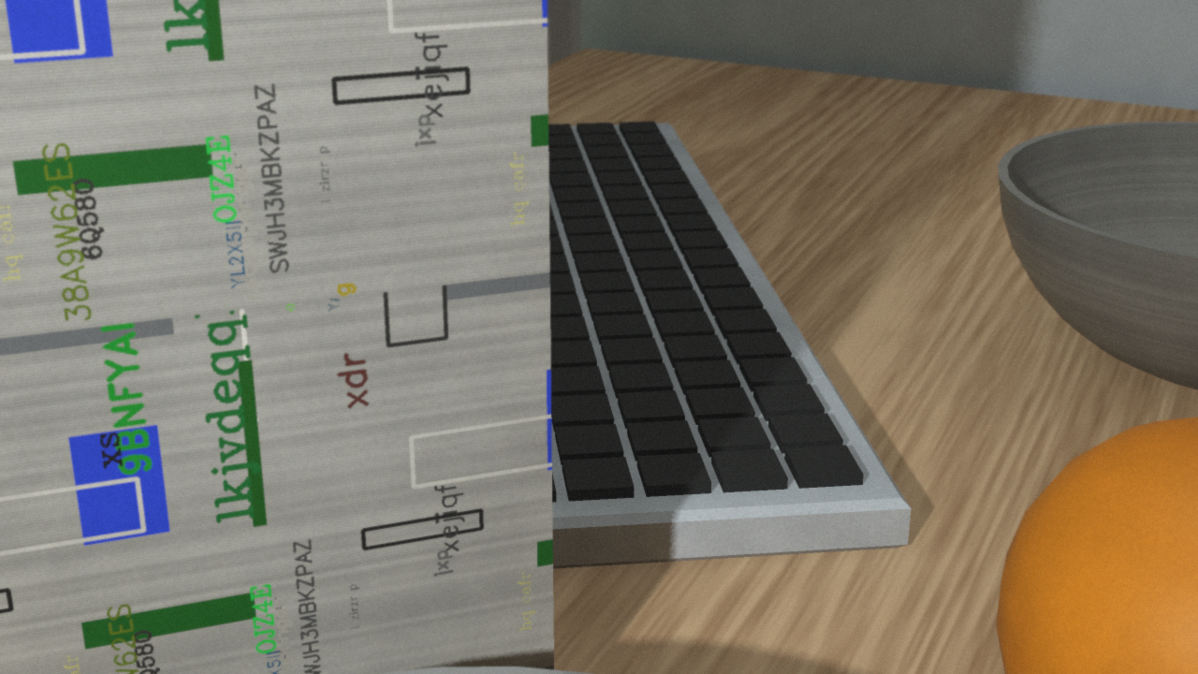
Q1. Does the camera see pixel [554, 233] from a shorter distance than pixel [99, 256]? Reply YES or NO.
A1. NO

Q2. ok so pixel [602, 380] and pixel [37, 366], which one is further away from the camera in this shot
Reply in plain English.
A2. Pixel [602, 380], it's more distant.

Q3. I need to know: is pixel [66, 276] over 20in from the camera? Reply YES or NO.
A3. NO

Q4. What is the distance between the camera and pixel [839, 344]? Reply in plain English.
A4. It's 19.7in away.

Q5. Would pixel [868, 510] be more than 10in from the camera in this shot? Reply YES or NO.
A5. YES

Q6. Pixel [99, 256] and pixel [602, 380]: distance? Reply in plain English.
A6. I'd say 8.0in.

